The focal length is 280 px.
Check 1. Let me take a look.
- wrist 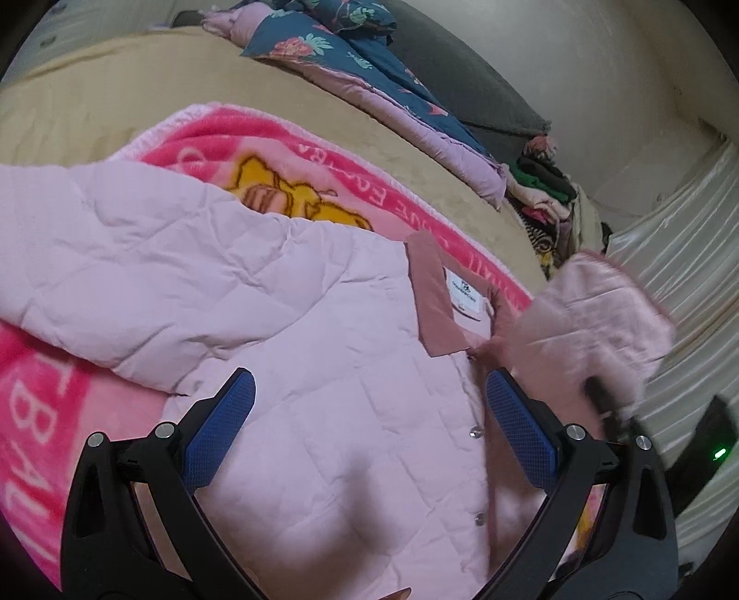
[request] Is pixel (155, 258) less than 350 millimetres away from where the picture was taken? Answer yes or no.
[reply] Yes.
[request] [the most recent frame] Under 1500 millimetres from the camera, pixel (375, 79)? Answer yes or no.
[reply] Yes.
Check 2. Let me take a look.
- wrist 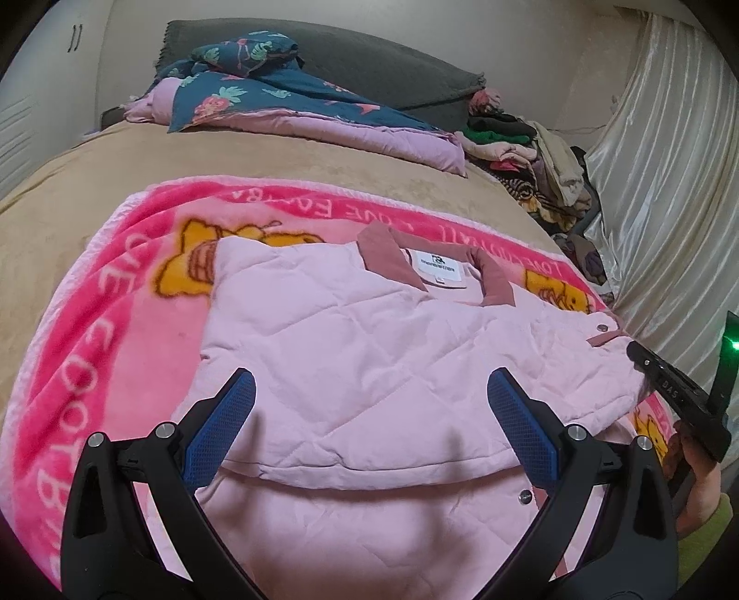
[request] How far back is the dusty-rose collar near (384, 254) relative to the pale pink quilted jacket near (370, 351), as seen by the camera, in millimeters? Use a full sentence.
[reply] The additional distance from the camera to the dusty-rose collar near (384, 254), beyond the pale pink quilted jacket near (370, 351), is 151 millimetres.
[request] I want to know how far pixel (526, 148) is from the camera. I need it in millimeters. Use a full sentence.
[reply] Pixel (526, 148) appears at a camera distance of 1341 millimetres.
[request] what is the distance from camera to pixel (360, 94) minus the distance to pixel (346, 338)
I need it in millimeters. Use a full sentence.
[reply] With pixel (346, 338) set to zero depth, pixel (360, 94) sits at 1220 millimetres.
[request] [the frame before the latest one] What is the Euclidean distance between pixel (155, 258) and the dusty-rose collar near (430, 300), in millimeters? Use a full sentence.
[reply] The straight-line distance between pixel (155, 258) and the dusty-rose collar near (430, 300) is 281 millimetres.
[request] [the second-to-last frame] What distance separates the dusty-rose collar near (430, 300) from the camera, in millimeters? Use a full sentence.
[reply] The estimated depth of the dusty-rose collar near (430, 300) from the camera is 328 millimetres.
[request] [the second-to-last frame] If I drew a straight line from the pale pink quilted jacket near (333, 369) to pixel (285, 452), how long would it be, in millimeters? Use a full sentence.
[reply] In the real scene, the pale pink quilted jacket near (333, 369) and pixel (285, 452) are separated by 77 millimetres, point to point.
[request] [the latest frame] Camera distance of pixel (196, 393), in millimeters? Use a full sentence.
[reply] The range from the camera to pixel (196, 393) is 136 millimetres.
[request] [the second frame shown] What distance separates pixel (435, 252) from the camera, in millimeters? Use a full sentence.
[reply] Looking through the camera, pixel (435, 252) is about 419 millimetres away.
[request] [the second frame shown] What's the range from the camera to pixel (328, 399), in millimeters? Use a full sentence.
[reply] Pixel (328, 399) lies at roughly 157 millimetres from the camera.
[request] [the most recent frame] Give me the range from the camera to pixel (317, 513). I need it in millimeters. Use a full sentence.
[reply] Pixel (317, 513) has a depth from the camera of 132 millimetres.
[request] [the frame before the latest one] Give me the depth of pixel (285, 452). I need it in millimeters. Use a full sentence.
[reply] From the lens, pixel (285, 452) is about 151 millimetres away.
